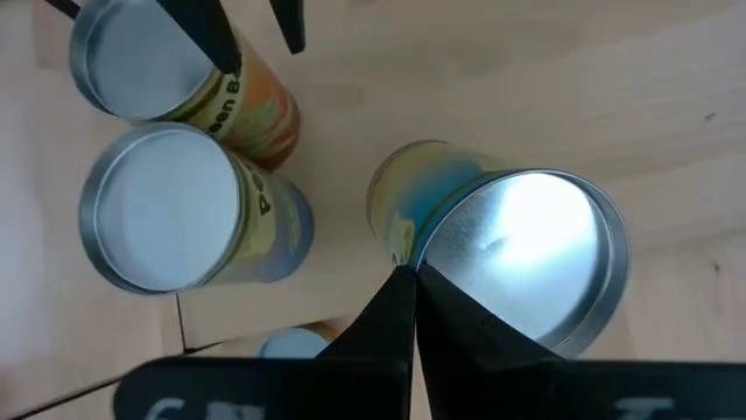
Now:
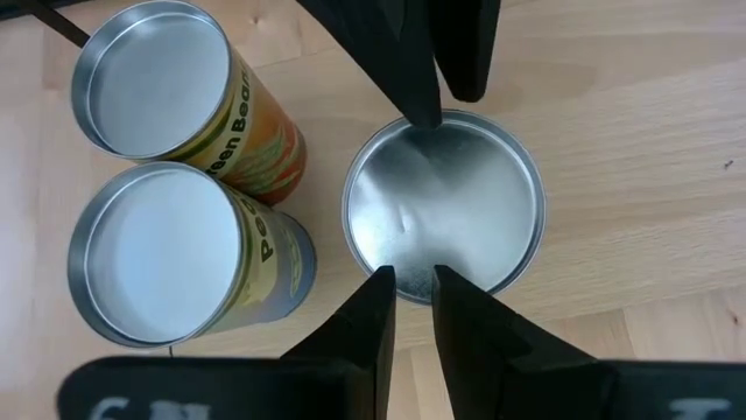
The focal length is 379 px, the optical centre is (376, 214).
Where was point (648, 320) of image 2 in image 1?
[634, 271]
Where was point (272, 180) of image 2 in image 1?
[268, 143]
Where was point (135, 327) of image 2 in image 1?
[145, 277]
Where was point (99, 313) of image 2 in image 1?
[111, 265]
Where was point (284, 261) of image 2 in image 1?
[283, 220]
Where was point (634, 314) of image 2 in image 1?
hidden
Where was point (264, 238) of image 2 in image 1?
[261, 194]
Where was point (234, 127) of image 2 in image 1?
[229, 89]
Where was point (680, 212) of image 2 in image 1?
[663, 165]
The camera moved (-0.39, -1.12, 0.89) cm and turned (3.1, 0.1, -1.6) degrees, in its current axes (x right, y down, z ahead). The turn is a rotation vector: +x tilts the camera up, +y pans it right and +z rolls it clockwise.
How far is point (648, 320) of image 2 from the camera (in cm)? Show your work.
Match in image 1: (634, 271)
Lens distortion: small
With the camera's turn undone = (634, 271) rotated by (-3.1, -0.1, 1.6) degrees = (634, 299)
Shift in y = 299 − 320 = -21 px
Pixels from centre = 299 − 214 = 85 px
Depth = (focal length × move down − pixels from centre × move ahead) / shift = (379 × (-1.12) − 85 × 0.89) / (-21) = (-424.48 − 75.65) / (-21) = -500.13 / (-21) = 23.8 cm
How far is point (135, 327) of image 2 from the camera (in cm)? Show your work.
Match in image 1: (145, 277)
Lens distortion: small
With the camera's turn undone = (145, 277) rotated by (-3.1, -0.1, 1.6) degrees = (140, 292)
Shift in y = 292 − 327 = -35 px
Pixels from centre = 292 − 214 = 78 px
Depth = (focal length × move down − pixels from centre × move ahead) / shift = (379 × (-1.12) − 78 × 0.89) / (-35) = (-424.48 − 69.42) / (-35) = -493.9 / (-35) = 14.1 cm
